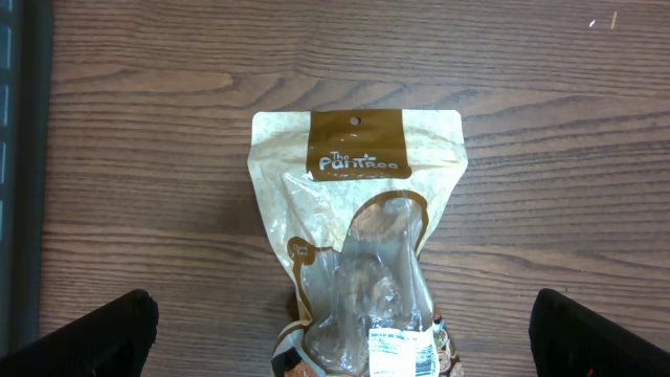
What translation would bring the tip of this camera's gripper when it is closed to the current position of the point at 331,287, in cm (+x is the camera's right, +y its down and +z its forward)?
(-0.2, 3.4, 14.1)

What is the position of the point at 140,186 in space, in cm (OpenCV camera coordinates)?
(-15.0, -0.2, 26.0)

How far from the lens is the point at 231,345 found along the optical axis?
26.0 cm

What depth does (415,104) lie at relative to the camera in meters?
0.258

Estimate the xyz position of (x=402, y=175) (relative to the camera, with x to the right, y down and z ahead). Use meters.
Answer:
(0.044, -0.009, 0.223)

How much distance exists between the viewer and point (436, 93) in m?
0.258

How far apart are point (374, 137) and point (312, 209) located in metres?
0.068

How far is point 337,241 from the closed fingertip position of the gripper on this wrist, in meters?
0.135

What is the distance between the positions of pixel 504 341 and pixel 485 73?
206 millimetres

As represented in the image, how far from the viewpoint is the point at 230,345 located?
26.0 centimetres

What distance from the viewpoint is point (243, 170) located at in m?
0.259

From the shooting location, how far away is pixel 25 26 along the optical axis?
0.821 ft

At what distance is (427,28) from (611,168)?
0.580 feet

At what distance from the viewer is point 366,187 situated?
0.225m

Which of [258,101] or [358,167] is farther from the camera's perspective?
[258,101]

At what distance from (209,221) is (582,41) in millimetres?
316

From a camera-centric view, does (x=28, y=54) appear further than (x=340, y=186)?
Yes

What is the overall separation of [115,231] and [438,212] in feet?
0.801

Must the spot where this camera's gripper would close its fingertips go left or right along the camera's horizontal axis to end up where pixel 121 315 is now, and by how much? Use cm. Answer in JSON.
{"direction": "left", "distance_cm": 5.2}

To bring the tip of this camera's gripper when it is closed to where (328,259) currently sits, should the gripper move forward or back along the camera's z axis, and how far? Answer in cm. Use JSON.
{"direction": "forward", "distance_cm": 13.7}

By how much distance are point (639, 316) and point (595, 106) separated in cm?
16.5

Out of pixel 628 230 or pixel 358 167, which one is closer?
pixel 358 167

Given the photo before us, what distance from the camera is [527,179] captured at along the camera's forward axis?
258mm

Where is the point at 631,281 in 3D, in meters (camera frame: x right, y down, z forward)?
(0.227, 0.071, 0.258)

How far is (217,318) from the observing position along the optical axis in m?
0.260
